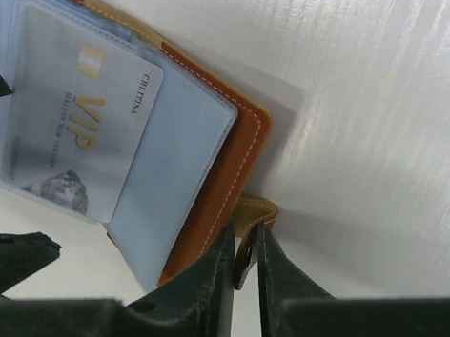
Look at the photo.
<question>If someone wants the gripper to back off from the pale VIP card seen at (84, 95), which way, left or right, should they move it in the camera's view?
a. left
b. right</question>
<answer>b</answer>
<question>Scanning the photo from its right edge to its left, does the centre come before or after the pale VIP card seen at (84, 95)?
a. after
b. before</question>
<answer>b</answer>
